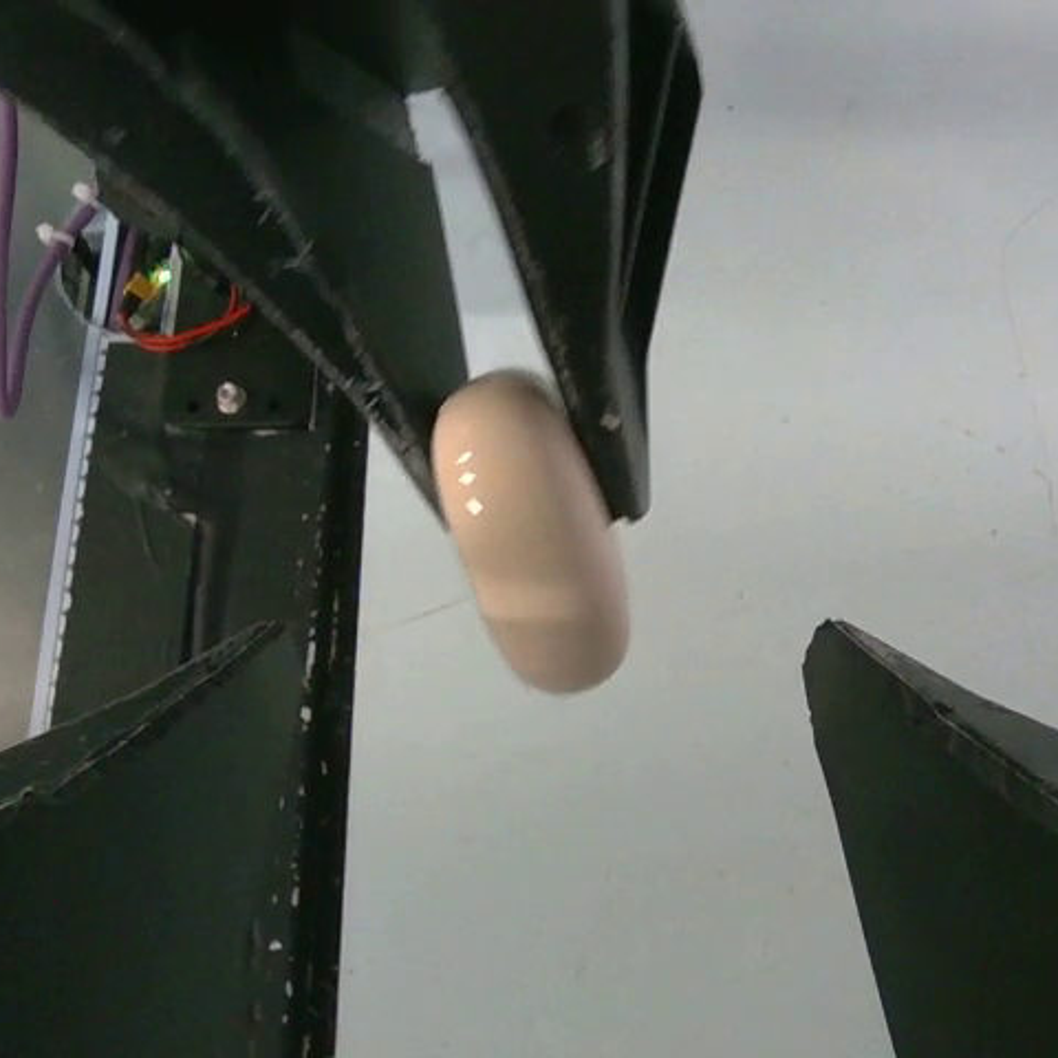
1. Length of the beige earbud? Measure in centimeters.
5 cm
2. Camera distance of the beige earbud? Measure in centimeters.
14 cm
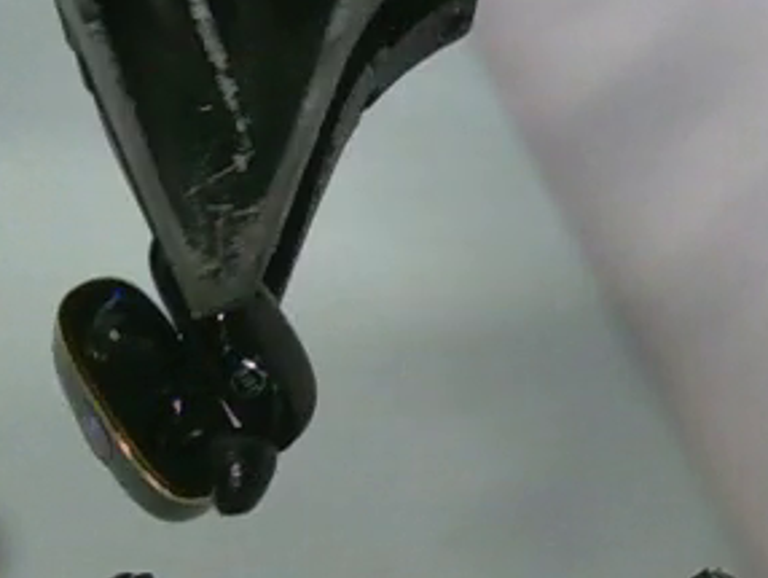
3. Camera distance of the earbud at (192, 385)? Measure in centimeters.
24 cm
